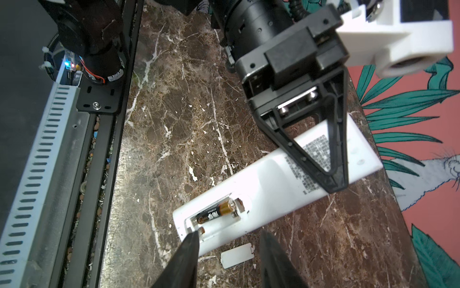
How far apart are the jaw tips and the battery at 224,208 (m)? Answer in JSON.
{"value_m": 0.05}
